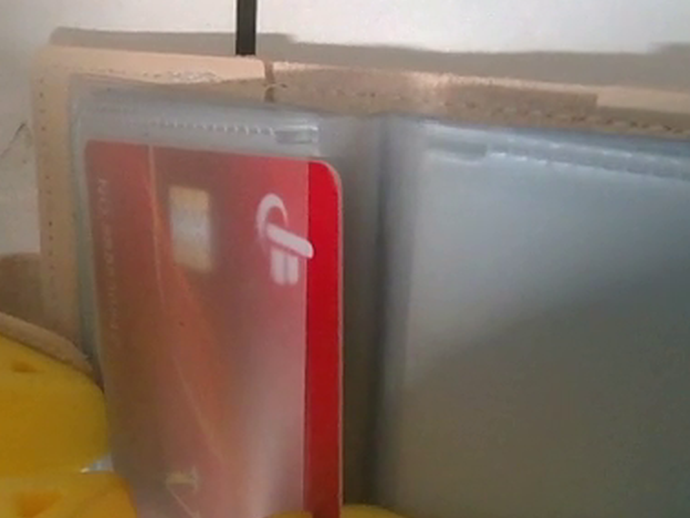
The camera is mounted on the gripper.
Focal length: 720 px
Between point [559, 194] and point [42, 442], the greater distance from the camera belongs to point [42, 442].
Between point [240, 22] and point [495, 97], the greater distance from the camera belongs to point [240, 22].
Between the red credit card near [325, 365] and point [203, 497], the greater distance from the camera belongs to point [203, 497].
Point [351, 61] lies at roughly 9.0 centimetres from the camera.
